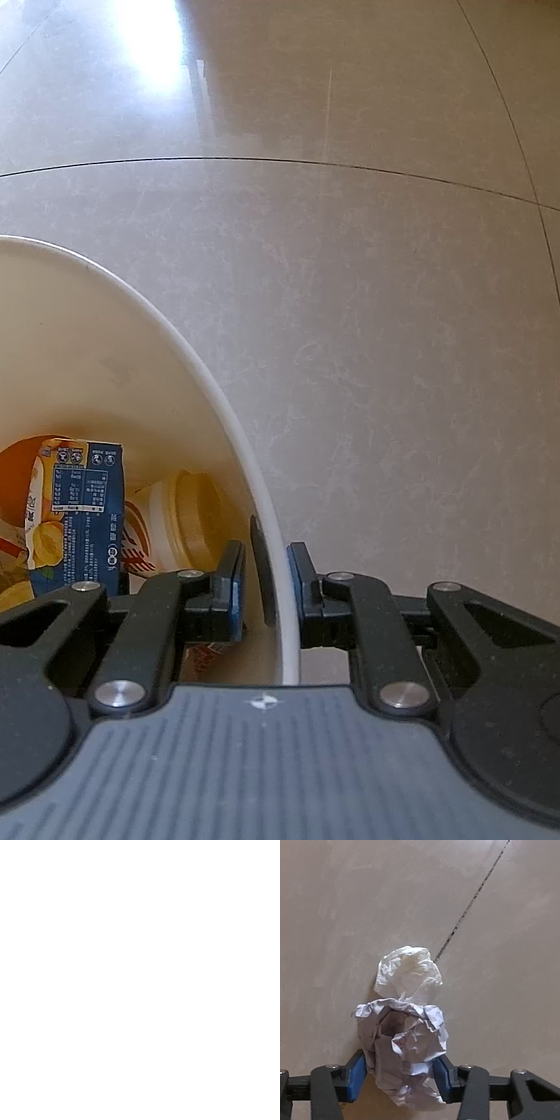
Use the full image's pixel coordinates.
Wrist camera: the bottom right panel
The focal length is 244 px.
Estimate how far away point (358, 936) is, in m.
0.195
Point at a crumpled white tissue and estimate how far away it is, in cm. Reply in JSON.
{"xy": [408, 971], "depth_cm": 17.0}
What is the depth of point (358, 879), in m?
0.213
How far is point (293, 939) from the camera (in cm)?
18.9
